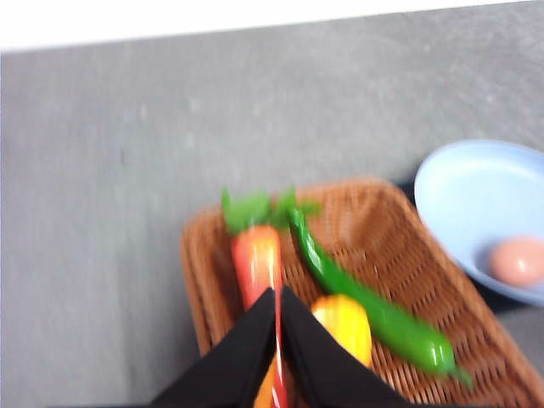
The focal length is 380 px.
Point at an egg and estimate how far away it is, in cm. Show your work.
Pixel: (516, 259)
Edges: (516, 237), (516, 286)
Size in pixels = 286 - 237 = 49 px
Real size ≈ 4.3 cm
Depth = focal length · real size / size in pixels = 380 · 4.3 / 49 = 33.3 cm
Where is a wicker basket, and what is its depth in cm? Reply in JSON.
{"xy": [367, 225], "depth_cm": 36.3}
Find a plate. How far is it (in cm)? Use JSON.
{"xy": [478, 189], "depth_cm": 43.6}
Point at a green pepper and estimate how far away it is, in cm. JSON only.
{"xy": [406, 335], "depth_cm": 28.2}
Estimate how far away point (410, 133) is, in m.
0.510
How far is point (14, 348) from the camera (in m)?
0.302
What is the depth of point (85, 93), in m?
0.525
